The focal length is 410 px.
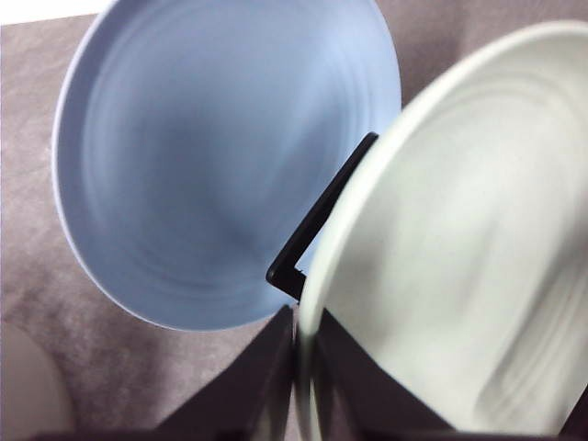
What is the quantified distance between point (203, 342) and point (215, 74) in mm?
199

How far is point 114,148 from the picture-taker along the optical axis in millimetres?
177

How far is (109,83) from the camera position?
165 millimetres

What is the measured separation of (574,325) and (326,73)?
181 mm

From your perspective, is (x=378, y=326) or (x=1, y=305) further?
(x=1, y=305)

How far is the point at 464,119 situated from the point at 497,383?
11.5 centimetres

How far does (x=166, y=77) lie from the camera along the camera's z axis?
18.5 cm

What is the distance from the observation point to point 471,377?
17.2 centimetres

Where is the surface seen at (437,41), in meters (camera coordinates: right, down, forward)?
(0.110, -0.144, 0.339)

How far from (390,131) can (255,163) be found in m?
0.14

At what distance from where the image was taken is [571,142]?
164 millimetres

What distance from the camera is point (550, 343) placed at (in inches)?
7.33

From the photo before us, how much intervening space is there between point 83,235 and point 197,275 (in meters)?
0.07

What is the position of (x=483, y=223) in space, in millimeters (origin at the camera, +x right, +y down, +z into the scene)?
(69, 2, 157)

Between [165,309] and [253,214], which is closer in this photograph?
[165,309]

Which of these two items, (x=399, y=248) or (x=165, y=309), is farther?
(x=165, y=309)

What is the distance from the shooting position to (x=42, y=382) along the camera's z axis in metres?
0.30

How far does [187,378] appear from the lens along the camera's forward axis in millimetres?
305

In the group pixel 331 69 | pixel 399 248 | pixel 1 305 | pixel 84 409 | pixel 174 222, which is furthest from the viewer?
pixel 1 305

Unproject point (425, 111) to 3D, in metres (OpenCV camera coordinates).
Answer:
(0.035, -0.030, 0.117)

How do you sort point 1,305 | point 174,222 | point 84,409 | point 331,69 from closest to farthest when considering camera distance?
point 174,222
point 331,69
point 84,409
point 1,305

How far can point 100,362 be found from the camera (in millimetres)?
336

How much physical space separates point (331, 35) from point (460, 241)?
0.14 m
